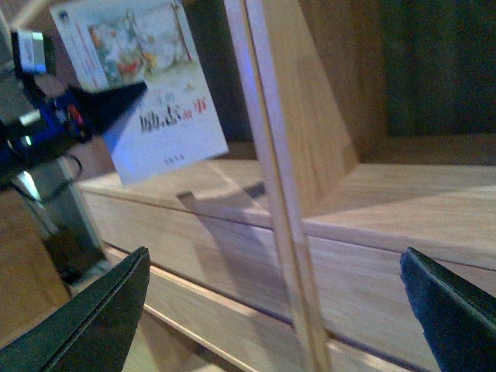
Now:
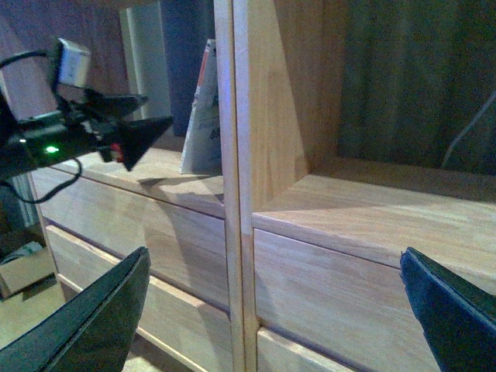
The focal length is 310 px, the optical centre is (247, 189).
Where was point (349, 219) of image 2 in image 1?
[417, 213]
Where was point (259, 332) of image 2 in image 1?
[329, 345]
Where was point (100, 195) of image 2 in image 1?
[147, 216]
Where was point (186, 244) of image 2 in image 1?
[237, 258]
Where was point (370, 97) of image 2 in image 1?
[418, 63]
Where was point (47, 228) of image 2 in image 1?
[107, 250]
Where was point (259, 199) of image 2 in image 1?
[307, 203]
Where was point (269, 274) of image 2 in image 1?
[331, 284]
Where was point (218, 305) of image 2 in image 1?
[280, 318]
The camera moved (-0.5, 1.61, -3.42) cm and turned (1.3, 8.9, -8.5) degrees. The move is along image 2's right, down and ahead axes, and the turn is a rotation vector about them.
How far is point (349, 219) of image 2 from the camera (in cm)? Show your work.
Same point in image 1: (417, 213)
Lens distortion: small
Without the rotation = (417, 213) rotated by (-1.3, -8.9, 8.5) degrees = (354, 238)
Disparity in y = 238 − 219 = 19 px
Pixels from centre = 238 − 189 = 49 px
Depth = (focal length × move down − pixels from centre × move ahead) ÷ disparity = (310 × 1.61 − 49 × (-3.42)) ÷ 19 = (499.1 − (-167.58)) ÷ 19 = 666.68 ÷ 19 = 35.1 cm
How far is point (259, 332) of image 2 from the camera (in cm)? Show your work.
Same point in image 1: (329, 345)
Lens distortion: small
Without the rotation = (329, 345) rotated by (-1.3, -8.9, 8.5) degrees = (256, 357)
Disparity in y = 357 − 332 = 25 px
Pixels from centre = 357 − 189 = 168 px
Depth = (focal length × move down − pixels from centre × move ahead) ÷ disparity = (310 × 1.61 − 168 × (-3.42)) ÷ 25 = (499.1 − (-574.56)) ÷ 25 = 1073.66 ÷ 25 = 42.9 cm
